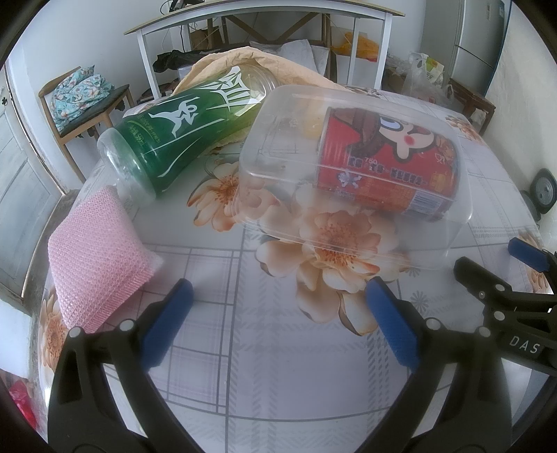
Question: How far away does the surface at (301, 48) sit from the point where this was shot? Reply in plain English.
Answer: Seen from the camera, the surface at (301, 48) lies at a depth of 43.4 inches.

Question: How far away does the surface at (361, 287) sit from the point where this was shot? Reply in plain English.
Answer: Seen from the camera, the surface at (361, 287) lies at a depth of 4.9 inches.

Question: How far away does the surface at (423, 298) sit from the point where this was shot? Reply in plain English.
Answer: Seen from the camera, the surface at (423, 298) lies at a depth of 4.6 inches.

Question: How far away does the surface at (219, 248) sit from the point where this was shot? Reply in plain English.
Answer: Seen from the camera, the surface at (219, 248) lies at a depth of 5.5 inches.

Question: How far away does the surface at (173, 381) sit from the point where this was shot? Reply in plain English.
Answer: Seen from the camera, the surface at (173, 381) lies at a depth of 3.6 inches.

Question: How far away does the surface at (140, 230) sit from the point where this was shot? Reply in plain English.
Answer: Seen from the camera, the surface at (140, 230) lies at a depth of 6.0 inches.

Question: Report the point-to-point distance between the surface at (313, 301) and the surface at (361, 287). Reply in plain English.
Answer: The 3D distance between the surface at (313, 301) and the surface at (361, 287) comes to 1.3 inches.

